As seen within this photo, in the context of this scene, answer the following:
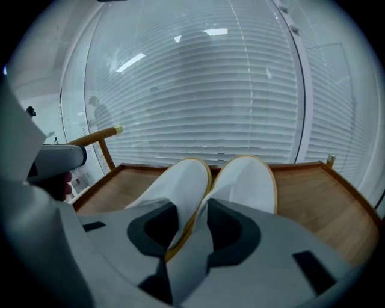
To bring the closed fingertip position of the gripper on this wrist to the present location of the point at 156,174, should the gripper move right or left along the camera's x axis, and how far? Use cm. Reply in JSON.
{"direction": "left", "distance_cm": 8.3}

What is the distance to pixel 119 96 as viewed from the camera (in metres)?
0.27

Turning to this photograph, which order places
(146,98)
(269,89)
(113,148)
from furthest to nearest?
(113,148), (146,98), (269,89)

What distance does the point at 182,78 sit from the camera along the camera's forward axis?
0.21 meters

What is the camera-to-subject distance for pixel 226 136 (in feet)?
0.79

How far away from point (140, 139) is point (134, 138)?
3.2 centimetres

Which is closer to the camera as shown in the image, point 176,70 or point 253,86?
point 253,86

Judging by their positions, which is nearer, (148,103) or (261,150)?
(261,150)

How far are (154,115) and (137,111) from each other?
78 millimetres

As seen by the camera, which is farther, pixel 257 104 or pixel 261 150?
pixel 261 150

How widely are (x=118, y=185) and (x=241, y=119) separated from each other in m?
0.35

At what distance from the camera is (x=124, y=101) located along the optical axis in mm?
276

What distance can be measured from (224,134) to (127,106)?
0.38m

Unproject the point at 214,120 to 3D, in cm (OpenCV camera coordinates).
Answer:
(5.3, -9.2, 23.3)

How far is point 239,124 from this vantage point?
22.1 cm

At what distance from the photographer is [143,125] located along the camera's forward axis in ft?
0.97

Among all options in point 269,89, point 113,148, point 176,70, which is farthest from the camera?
point 113,148

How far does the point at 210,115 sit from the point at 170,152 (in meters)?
0.18

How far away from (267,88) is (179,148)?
1.011ft

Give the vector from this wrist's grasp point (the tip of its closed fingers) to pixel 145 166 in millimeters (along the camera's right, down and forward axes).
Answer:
(-121, -20, 113)

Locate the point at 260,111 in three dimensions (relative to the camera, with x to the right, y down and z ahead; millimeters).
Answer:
(170, -112, 193)

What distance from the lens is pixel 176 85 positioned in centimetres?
21.9

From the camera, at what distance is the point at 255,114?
199mm

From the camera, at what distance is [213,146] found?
263 millimetres

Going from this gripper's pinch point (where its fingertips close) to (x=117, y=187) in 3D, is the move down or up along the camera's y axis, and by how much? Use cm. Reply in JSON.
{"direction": "down", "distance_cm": 2.9}

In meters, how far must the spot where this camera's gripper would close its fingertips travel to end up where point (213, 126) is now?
0.20

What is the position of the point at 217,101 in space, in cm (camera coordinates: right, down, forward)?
(5.9, -13.7, 21.3)
